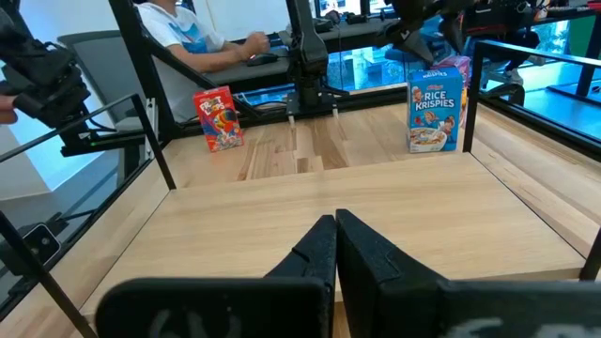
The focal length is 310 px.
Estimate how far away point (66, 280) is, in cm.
35.8
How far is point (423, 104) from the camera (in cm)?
46.7
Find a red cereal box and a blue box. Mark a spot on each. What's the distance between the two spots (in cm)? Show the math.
Red cereal box: pixel (213, 102), depth ≈ 60.9 cm
Blue box: pixel (435, 85), depth ≈ 45.0 cm
Difference in the image plane ≈ 37.6 cm
Depth difference = 60.9 − 45.0 = 15.9 cm
Distance = √(difference in the image plane² + depth difference²) = √(37.6² + 15.9²) = 40.8 cm
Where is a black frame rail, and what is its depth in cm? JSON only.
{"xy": [489, 47], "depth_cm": 31.9}
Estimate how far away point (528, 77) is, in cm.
343.1
